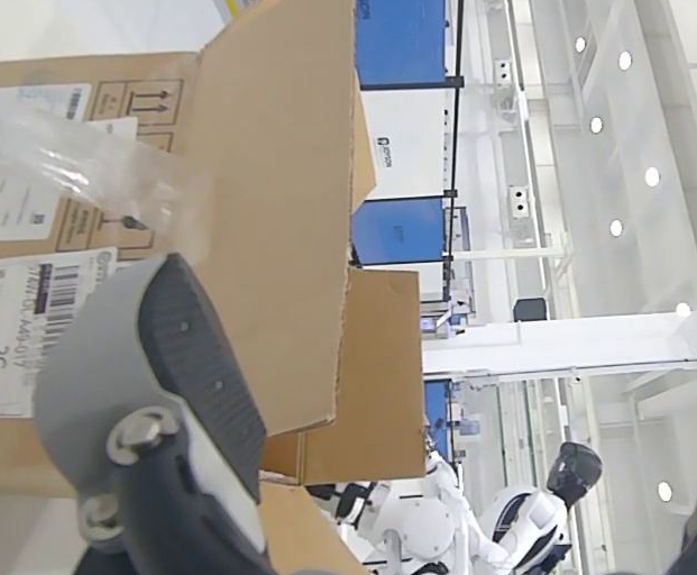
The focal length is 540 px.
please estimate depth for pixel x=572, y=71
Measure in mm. Depth: 6728 millimeters.
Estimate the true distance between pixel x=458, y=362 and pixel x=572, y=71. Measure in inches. Around 169 inches.
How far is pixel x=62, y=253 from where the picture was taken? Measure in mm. The depth is 289 millimeters.
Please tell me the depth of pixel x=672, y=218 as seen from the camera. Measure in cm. It's roughly 517 centimeters from the lens.
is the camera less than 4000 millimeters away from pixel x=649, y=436 No
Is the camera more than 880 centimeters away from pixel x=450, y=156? No
